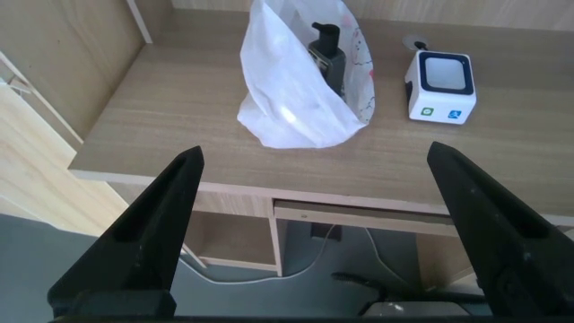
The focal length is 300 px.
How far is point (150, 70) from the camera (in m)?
0.578
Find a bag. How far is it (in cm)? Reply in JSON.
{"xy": [296, 115], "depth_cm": 43.2}
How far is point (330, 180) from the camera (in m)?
0.442
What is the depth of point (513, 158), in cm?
46.6
